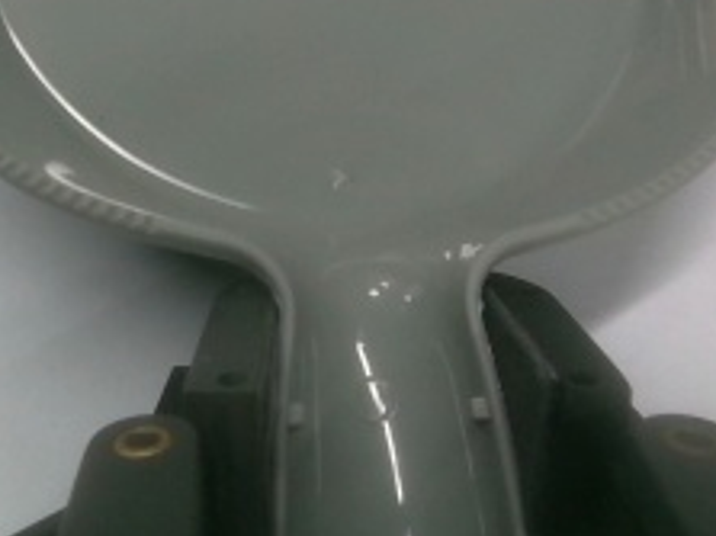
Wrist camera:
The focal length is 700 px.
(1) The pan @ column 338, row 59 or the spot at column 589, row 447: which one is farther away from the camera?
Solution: The pan @ column 338, row 59.
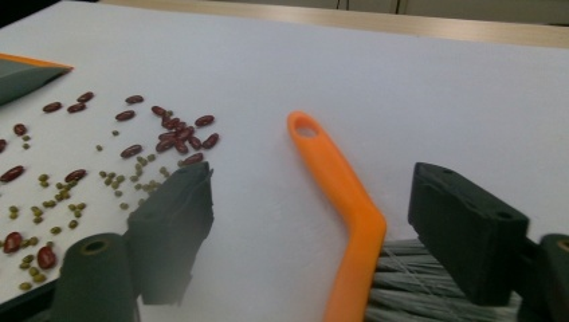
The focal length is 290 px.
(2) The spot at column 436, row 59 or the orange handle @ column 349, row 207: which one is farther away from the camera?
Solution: The spot at column 436, row 59.
